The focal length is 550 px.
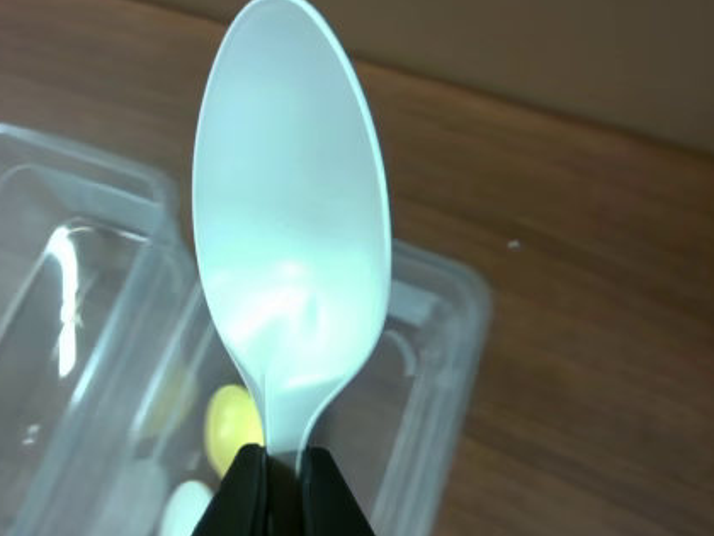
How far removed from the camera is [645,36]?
13.17 inches

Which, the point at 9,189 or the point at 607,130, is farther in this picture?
the point at 607,130

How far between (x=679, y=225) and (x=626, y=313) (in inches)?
2.88

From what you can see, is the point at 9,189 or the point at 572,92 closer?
the point at 9,189

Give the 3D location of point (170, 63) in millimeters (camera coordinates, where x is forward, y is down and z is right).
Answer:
(417, -160, -146)

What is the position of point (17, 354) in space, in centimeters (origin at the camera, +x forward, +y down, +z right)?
(33.9, 5.8, -22.5)

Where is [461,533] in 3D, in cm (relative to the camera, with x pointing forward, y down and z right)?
(32.0, 15.0, 5.8)

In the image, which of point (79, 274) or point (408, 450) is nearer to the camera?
point (408, 450)

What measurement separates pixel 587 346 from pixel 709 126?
163mm

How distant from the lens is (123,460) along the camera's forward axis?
32.1 cm

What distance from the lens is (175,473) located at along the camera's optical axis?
321 millimetres

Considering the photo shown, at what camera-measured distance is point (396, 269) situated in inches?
10.72

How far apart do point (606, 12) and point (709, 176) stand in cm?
14.5

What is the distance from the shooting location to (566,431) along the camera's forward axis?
34.1 cm

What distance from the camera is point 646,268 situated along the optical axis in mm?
377

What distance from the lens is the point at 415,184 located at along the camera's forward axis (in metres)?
0.390

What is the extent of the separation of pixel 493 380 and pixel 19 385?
0.991 ft

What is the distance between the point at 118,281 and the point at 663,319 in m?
0.351

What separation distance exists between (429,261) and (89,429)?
23.4 centimetres

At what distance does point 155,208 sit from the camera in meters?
0.279

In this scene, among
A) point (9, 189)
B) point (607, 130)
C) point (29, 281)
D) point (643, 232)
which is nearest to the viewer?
point (9, 189)

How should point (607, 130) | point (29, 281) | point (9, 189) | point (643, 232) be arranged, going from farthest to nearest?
point (607, 130)
point (643, 232)
point (29, 281)
point (9, 189)

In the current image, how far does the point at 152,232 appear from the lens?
369 millimetres
